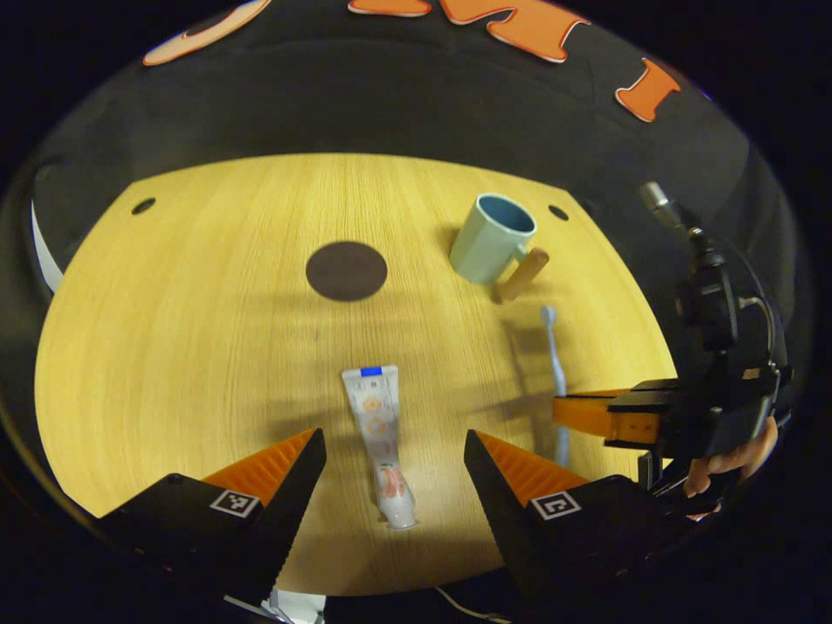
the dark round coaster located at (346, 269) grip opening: 10 cm
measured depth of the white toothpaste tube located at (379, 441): 21 cm
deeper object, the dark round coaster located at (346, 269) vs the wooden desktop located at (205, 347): the dark round coaster
